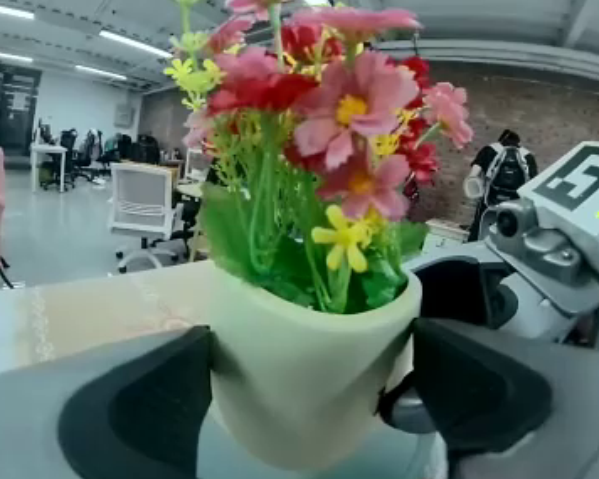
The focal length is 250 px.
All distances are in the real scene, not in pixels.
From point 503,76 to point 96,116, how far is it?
7114 mm

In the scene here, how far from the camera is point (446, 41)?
177.9 cm

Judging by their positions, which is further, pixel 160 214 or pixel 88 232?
pixel 88 232

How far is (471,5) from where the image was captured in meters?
1.464

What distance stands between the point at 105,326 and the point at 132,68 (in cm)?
628.4

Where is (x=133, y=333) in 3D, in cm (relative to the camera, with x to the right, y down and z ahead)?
(-19.9, 11.9, 27.6)

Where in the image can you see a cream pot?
[308, 358]

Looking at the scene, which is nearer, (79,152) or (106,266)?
(106,266)

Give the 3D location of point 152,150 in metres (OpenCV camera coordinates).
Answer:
(-2.538, -1.461, 3.829)

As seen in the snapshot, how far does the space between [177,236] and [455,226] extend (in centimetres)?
259.3

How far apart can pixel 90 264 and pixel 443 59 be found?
12.822 ft

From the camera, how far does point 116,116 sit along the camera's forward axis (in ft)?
14.935

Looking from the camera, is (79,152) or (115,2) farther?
(79,152)

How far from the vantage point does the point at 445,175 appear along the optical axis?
239.3 cm

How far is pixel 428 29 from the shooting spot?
6.786 ft

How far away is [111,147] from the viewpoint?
14.653 ft

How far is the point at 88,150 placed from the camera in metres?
4.275

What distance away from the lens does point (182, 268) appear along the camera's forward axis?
18.38 inches
